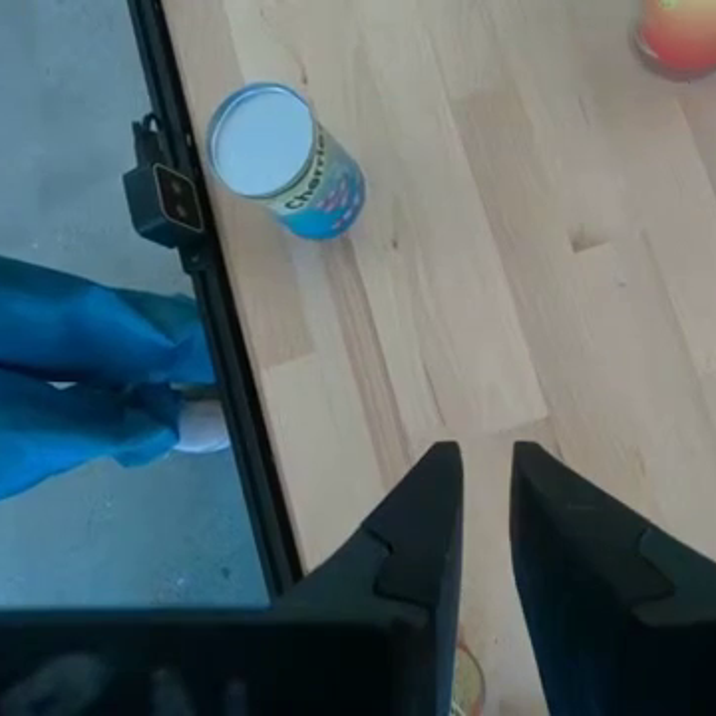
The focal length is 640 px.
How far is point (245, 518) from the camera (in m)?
1.34
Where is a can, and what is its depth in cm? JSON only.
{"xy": [283, 166], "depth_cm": 36.2}
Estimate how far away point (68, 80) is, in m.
1.54
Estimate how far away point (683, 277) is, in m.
0.41
